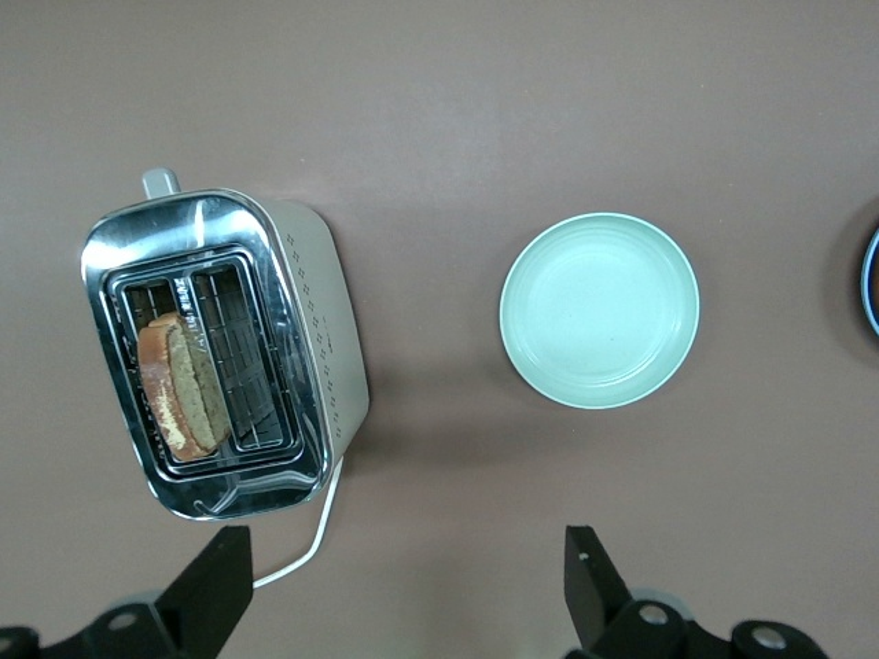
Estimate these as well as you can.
**Pulling the toaster toward the side edge of the photo it's farthest from: right or left?
A: left B: right**
B

**With pixel x growing to the right, is the gripper's x-coordinate larger or smaller than the toaster's in the camera image?
A: smaller B: larger**
B

